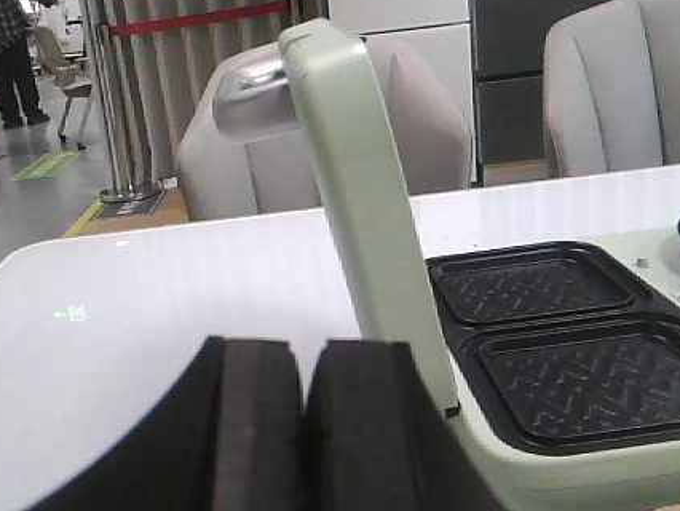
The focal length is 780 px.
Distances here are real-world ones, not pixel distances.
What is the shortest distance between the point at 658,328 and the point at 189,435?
1.368ft

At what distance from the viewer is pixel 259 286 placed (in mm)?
735

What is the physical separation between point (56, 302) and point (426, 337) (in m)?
0.524

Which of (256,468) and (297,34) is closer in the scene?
(256,468)

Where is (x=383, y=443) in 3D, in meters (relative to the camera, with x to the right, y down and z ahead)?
(0.005, 0.021, 0.089)

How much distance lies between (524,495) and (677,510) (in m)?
0.062

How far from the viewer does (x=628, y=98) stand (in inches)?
54.99

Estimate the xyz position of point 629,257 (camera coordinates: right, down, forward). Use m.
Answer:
(0.198, 0.001, 0.547)

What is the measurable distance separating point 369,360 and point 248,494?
2.8 centimetres

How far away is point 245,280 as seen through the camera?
2.465 feet

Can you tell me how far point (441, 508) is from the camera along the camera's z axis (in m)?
0.081

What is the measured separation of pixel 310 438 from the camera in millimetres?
94

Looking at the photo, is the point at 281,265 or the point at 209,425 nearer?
the point at 209,425

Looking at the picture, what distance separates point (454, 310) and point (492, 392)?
3.68 inches

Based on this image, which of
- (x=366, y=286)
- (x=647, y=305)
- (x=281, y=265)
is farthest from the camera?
(x=281, y=265)

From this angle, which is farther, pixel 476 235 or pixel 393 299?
pixel 476 235

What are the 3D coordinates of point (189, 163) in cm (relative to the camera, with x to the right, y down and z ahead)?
(-24.9, -15.1, 127.5)

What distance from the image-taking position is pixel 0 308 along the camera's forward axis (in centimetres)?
74.9

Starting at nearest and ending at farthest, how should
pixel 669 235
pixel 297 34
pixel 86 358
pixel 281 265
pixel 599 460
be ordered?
pixel 599 460 → pixel 297 34 → pixel 669 235 → pixel 86 358 → pixel 281 265

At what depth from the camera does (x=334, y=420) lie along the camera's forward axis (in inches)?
3.61

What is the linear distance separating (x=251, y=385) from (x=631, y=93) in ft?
4.702

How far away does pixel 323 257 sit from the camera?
784mm

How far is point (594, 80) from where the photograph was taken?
53.97 inches
